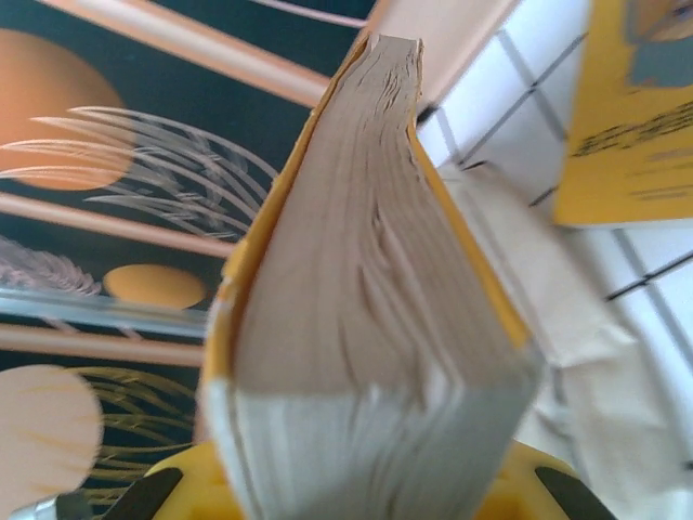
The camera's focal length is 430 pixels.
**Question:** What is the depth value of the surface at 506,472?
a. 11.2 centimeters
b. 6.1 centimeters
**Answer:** b

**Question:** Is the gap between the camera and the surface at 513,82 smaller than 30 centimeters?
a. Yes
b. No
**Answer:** b

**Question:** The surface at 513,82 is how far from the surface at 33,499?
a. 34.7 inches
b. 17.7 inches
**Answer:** a

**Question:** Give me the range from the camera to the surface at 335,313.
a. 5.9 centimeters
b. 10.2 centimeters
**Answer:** a

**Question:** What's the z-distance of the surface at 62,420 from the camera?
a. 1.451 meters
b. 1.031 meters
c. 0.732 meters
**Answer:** c

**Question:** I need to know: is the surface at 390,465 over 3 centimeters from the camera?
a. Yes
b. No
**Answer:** a

